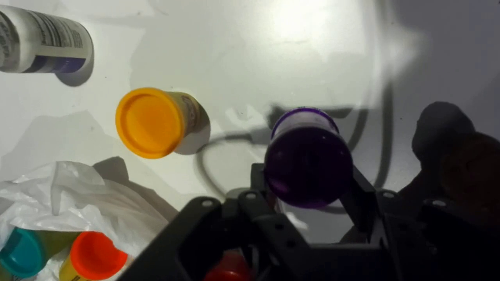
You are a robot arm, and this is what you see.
Scanning sideways across the image, starting from which edge, right or left, would the orange lid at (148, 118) turn up later?
Right
Measuring sideways from the orange lid, which edge of the frame, left or right, could a ruler reach in the shortest distance?
Left
